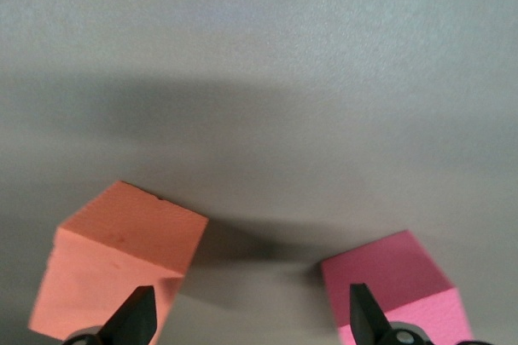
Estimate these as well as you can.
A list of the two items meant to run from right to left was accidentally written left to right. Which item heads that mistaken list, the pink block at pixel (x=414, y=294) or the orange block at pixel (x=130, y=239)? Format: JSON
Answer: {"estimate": "the orange block"}
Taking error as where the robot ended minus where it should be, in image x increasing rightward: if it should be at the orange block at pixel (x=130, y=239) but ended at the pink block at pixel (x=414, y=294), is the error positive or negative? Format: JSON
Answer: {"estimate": "positive"}
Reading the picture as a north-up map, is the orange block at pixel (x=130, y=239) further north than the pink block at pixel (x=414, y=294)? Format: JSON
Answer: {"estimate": "yes"}
